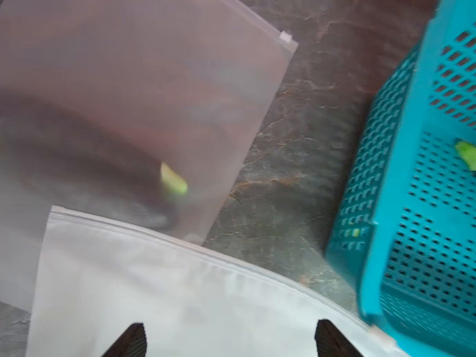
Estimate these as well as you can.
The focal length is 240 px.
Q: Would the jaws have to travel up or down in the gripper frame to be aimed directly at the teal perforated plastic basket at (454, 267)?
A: To aim directly at the teal perforated plastic basket at (454, 267), the end effector must shift, in its own frame, down.
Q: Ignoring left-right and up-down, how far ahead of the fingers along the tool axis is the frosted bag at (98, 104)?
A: Projected onto the approach axis, the distance from the fingertips to the frosted bag at (98, 104) comes to 16.6 cm.
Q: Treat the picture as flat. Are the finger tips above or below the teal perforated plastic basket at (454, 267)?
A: In the picture, the finger tips are below the teal perforated plastic basket at (454, 267).
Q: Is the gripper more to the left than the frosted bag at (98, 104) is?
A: Nope
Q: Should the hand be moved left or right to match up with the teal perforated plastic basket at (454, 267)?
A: To bring the tool in line with the teal perforated plastic basket at (454, 267), nudge it right.
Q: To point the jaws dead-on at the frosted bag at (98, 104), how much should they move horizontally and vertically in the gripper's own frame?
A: Aligning the claw with the frosted bag at (98, 104) in the tool frame takes 12.0 cm to the left and 6.4 cm up.
